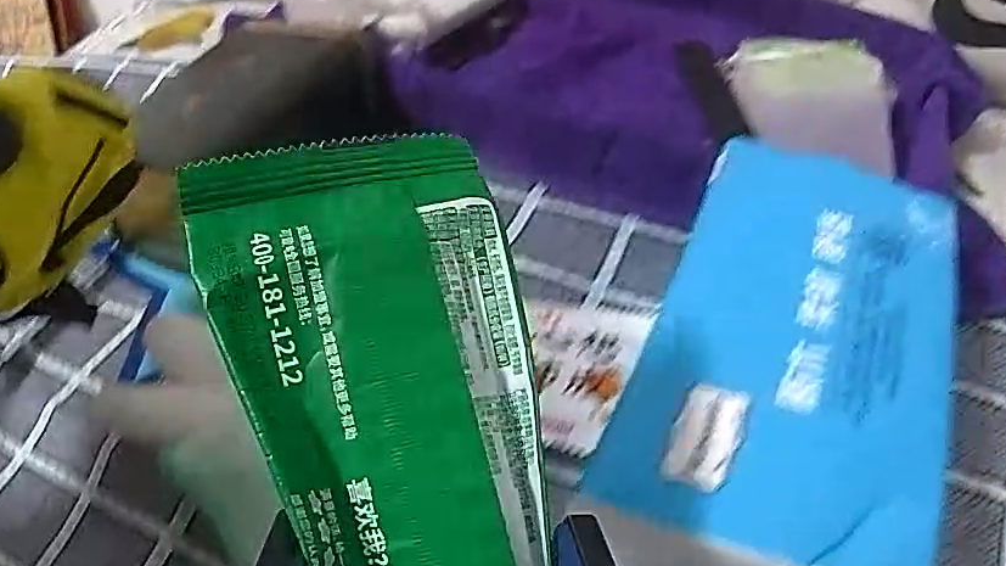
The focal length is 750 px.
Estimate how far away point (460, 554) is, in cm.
11.1
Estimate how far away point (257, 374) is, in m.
0.11
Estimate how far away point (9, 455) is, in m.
0.26
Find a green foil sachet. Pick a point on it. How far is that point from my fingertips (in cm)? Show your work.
Where the fingertips would meet: pixel (443, 548), depth ≈ 12.9 cm
Green foil sachet: pixel (385, 438), depth ≈ 11.4 cm
Forward = object depth - fingertip depth = 11.4 - 12.9 = -1.5 cm
Right of the fingertips ≈ -0.9 cm
Down from the fingertips ≈ -2.2 cm
Straight-line distance = √(forward² + right² + down²) = √((-1.5)² + (-0.9)² + (-2.2)²) = 2.8 cm
